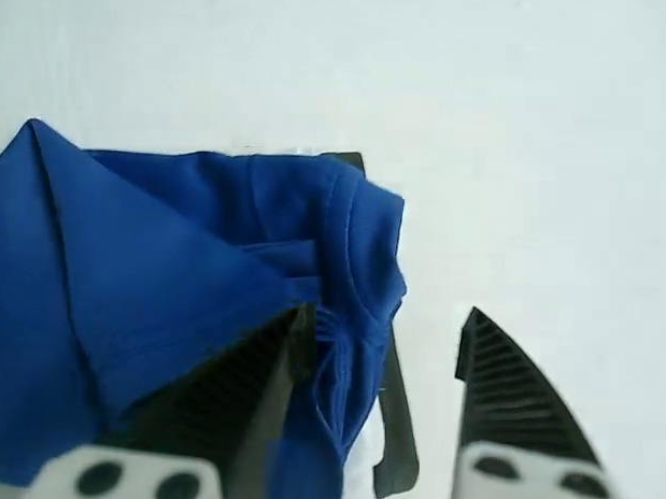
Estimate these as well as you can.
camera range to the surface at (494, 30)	0.295 metres
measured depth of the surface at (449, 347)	0.239 metres
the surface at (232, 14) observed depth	0.266 metres
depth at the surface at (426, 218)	0.255 metres
